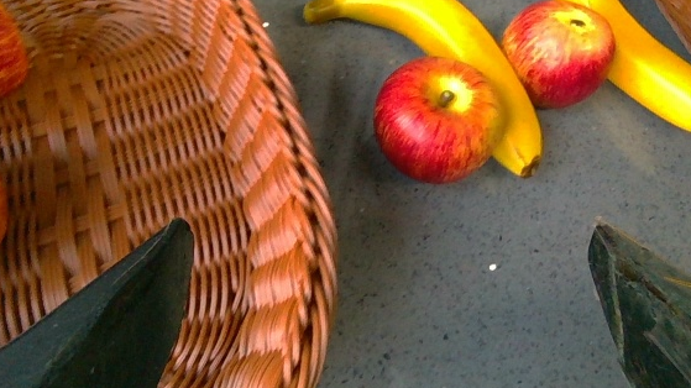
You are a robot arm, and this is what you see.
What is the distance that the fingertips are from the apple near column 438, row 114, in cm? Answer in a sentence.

The apple near column 438, row 114 is 16.2 centimetres away.

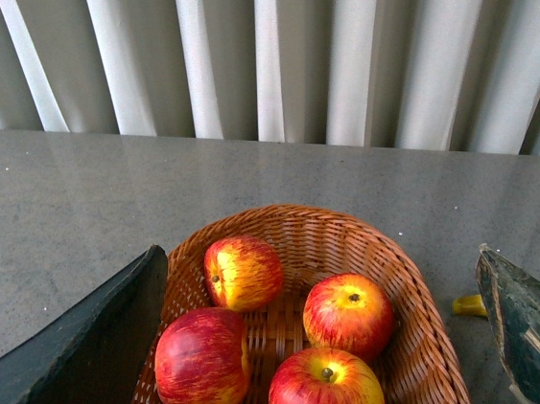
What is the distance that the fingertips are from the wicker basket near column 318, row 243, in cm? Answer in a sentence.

The wicker basket near column 318, row 243 is 30.0 centimetres away.

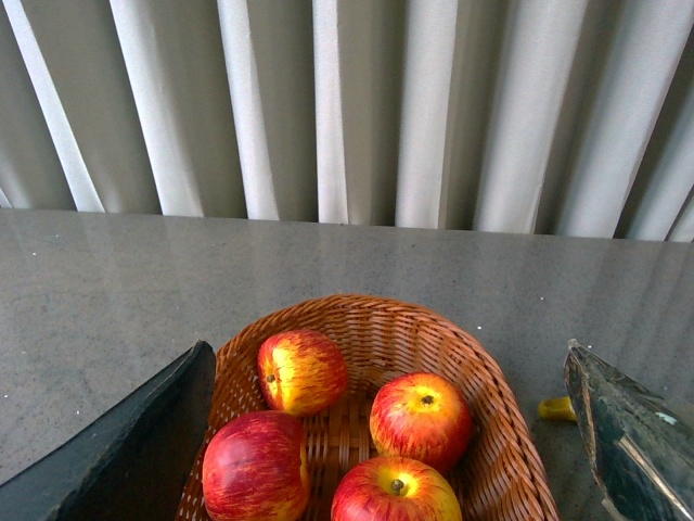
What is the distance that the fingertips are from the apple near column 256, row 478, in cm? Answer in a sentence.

The apple near column 256, row 478 is 17.3 centimetres away.

